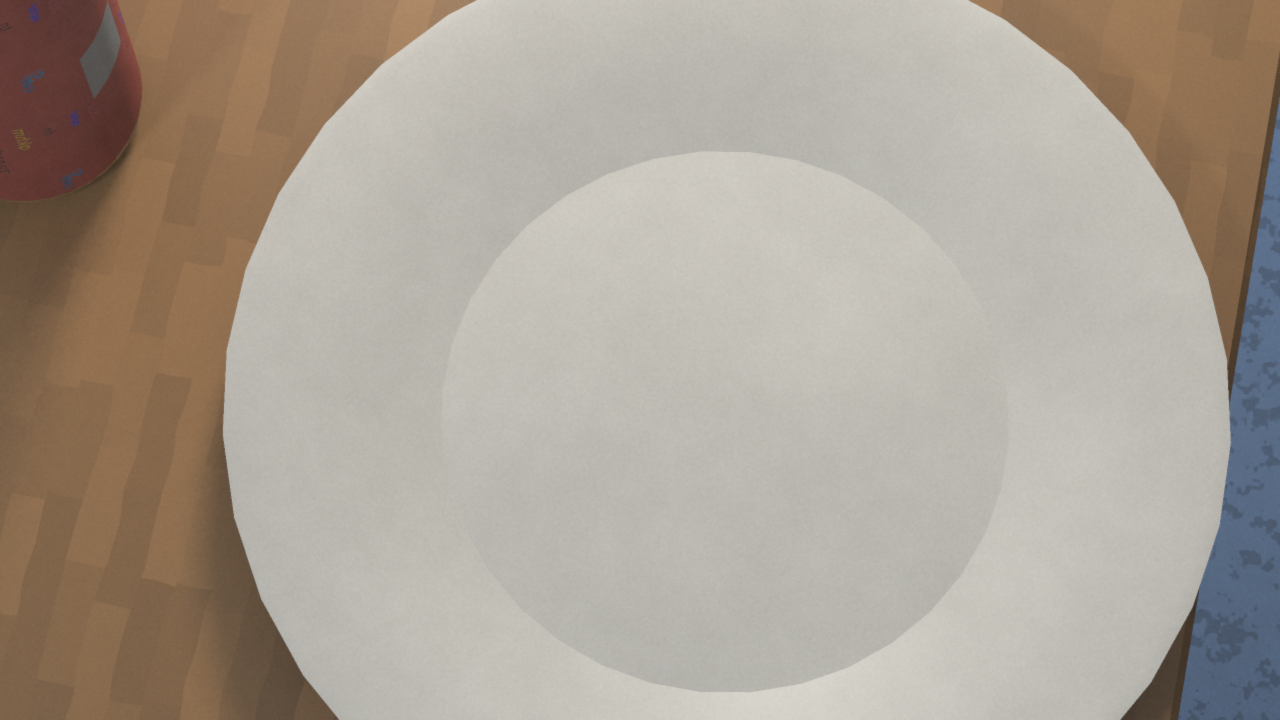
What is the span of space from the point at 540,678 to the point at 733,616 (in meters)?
0.046

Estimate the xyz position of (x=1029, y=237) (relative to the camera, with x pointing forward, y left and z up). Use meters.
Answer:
(0.804, -0.090, 0.028)

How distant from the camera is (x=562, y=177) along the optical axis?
813 millimetres

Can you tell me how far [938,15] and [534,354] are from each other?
0.123 metres

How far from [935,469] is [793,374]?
0.039 meters

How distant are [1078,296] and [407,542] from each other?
163 millimetres

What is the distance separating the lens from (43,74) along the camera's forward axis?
751mm

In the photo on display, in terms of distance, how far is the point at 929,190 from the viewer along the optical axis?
811 millimetres

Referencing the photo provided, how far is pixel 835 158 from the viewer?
0.815 meters

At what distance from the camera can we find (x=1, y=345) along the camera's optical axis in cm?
80.5

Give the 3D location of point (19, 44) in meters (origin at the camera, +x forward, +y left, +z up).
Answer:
(0.733, 0.130, 0.066)

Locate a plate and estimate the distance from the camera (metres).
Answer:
[726, 375], 0.799 metres

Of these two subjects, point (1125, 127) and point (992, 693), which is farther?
point (1125, 127)

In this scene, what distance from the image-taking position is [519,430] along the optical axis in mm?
795

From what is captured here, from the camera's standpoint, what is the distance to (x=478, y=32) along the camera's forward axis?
81.2 centimetres

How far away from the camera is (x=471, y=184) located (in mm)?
808
